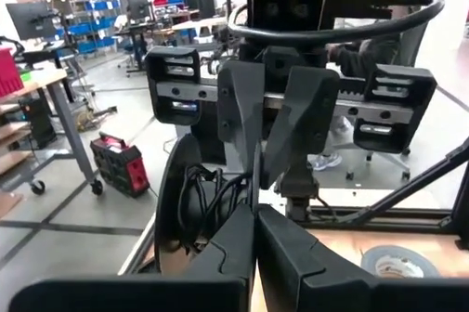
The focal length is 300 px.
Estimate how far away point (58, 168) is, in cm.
289.7
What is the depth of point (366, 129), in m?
0.196
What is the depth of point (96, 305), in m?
0.035
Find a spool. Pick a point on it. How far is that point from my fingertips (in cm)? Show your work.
Where the fingertips would meet: pixel (255, 218), depth ~ 11.0 cm
Spool: pixel (389, 261), depth ~ 58.7 cm
Forward = object depth - fingertip depth = 58.7 - 11.0 = 47.7 cm
Right of the fingertips ~ 30.8 cm
Down from the fingertips ~ 16.9 cm
Straight-line distance = sqrt(forward**2 + right**2 + down**2) = sqrt(47.7**2 + 30.8**2 + 16.9**2) = 59.2 cm
